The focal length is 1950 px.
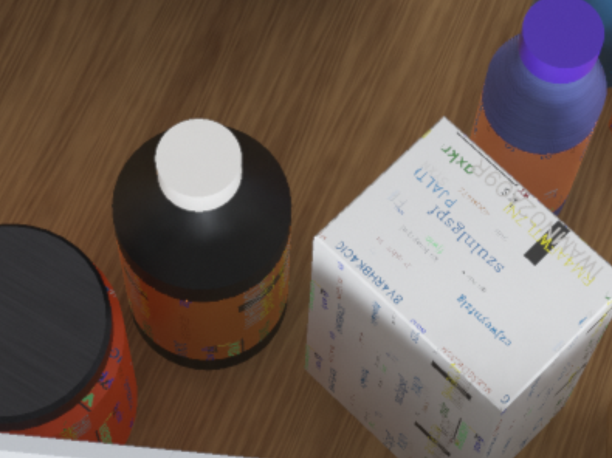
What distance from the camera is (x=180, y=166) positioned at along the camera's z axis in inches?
27.03

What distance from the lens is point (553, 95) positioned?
2.377ft

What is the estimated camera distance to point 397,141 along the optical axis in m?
0.85

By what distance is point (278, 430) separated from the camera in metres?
0.80

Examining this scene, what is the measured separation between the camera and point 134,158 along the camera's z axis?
0.73 metres

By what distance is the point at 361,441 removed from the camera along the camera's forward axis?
2.633 ft

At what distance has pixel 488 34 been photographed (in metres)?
0.87
